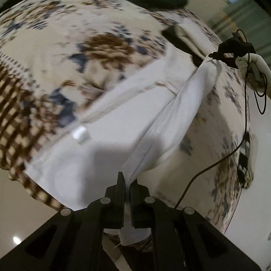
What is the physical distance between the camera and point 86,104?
0.757ft

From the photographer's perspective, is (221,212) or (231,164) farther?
(231,164)

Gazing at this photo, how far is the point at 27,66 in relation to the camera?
0.179 m

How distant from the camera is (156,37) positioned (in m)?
0.382

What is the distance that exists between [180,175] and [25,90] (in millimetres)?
412

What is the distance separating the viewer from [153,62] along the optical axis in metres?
0.341

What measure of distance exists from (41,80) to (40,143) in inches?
5.31

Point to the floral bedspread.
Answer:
(74, 37)

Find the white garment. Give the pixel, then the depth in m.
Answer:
[108,133], 0.233 m

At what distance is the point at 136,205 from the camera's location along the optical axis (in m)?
0.073

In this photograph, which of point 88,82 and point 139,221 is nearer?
point 139,221

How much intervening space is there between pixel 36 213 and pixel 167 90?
17.00 inches

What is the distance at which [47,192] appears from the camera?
0.167 m

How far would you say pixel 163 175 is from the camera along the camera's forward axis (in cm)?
27.6

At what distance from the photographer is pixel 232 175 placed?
1.439 feet

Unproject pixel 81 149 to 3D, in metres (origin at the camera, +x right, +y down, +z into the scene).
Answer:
(-0.093, 0.023, 0.207)

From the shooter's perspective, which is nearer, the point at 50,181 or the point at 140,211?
the point at 140,211

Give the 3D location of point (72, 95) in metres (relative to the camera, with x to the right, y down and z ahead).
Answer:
(-0.124, -0.082, 0.223)

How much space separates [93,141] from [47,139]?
0.087 metres
